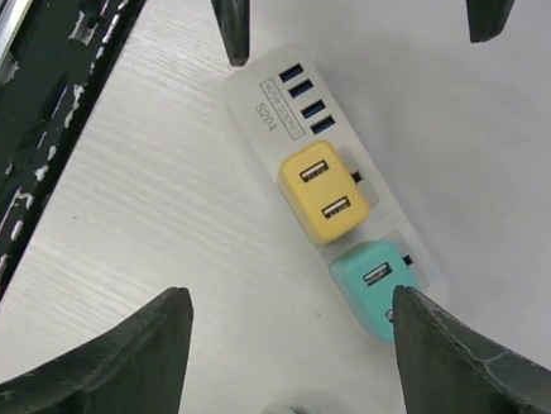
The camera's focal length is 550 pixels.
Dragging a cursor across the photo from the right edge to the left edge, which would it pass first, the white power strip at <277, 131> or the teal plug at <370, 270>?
the teal plug
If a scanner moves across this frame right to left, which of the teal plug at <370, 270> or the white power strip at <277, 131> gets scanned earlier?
the teal plug
